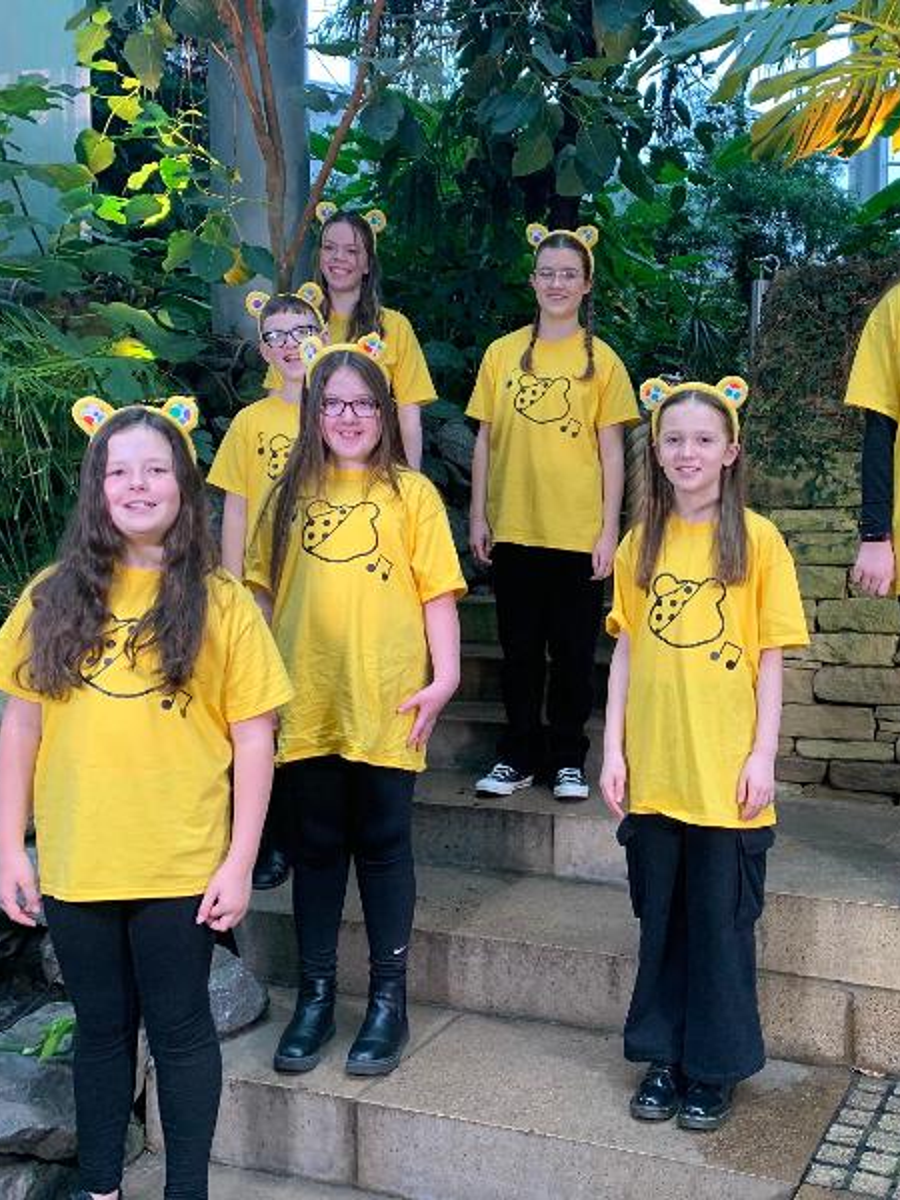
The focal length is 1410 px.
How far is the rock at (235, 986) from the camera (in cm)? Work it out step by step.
Edges: (218, 946), (228, 1038)
Physical size ≈ 22.2 cm
Size in pixels = √((228 - 218)² + (1038 - 946)²) = 93 px
Distance = focal length · physical size / size in pixels = 1410 · 22.2 / 93 = 336.6 cm
